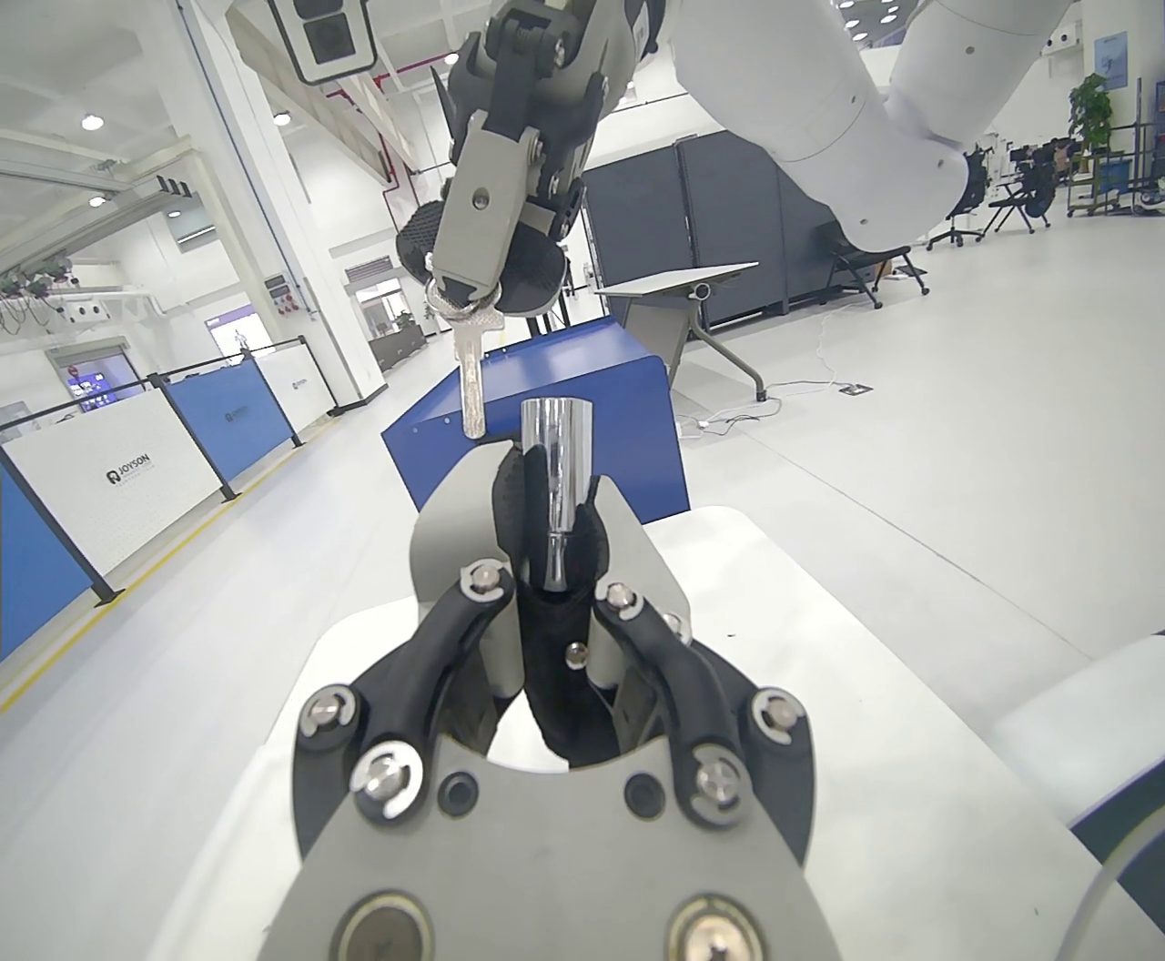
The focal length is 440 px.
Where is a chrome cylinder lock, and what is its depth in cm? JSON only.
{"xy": [556, 455], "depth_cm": 11.8}
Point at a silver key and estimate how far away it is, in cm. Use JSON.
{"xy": [471, 381], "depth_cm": 15.1}
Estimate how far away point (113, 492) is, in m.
2.893
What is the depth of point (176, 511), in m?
3.352
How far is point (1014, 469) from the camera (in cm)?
141.4
